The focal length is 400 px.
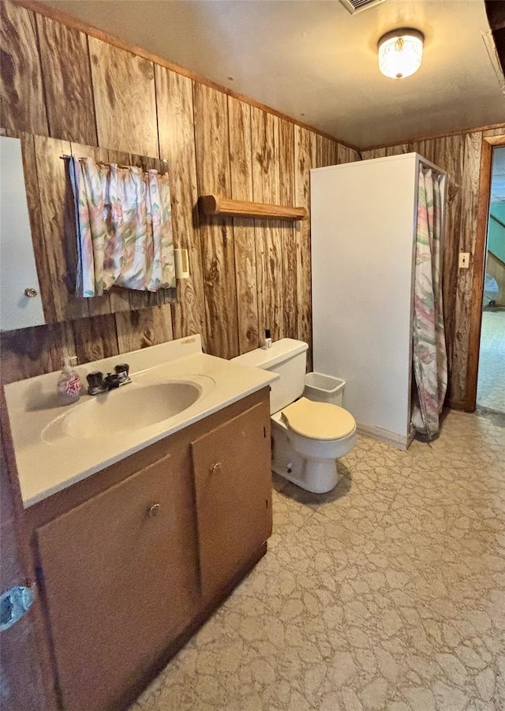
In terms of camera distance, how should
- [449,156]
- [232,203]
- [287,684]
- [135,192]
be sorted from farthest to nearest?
[449,156]
[232,203]
[135,192]
[287,684]

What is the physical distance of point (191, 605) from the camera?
1438 millimetres

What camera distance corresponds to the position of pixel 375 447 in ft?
9.04

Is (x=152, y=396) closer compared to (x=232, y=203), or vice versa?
(x=152, y=396)

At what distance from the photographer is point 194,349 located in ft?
6.68

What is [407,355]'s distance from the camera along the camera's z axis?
257cm

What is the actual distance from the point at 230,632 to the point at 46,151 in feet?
6.02

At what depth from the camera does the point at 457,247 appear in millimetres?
3031

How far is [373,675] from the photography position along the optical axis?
133cm

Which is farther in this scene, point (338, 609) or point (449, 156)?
point (449, 156)

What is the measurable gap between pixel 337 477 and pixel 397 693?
116cm

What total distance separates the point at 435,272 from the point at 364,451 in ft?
4.24

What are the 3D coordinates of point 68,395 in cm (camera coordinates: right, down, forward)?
(-66, 14, 143)

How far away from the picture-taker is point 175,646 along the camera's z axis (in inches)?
56.3

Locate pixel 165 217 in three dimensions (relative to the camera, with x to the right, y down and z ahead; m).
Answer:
(-0.37, -0.59, 1.71)

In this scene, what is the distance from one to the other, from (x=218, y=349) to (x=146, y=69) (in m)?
1.31

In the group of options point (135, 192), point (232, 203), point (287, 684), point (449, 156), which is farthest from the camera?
point (449, 156)

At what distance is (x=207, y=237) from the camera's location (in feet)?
6.70

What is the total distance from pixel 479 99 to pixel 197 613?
115 inches

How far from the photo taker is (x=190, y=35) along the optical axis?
1.51 m

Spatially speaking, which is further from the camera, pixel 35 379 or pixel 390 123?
pixel 390 123

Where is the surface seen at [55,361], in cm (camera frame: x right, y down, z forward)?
(-74, 2, 150)

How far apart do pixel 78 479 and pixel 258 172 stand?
6.41 ft
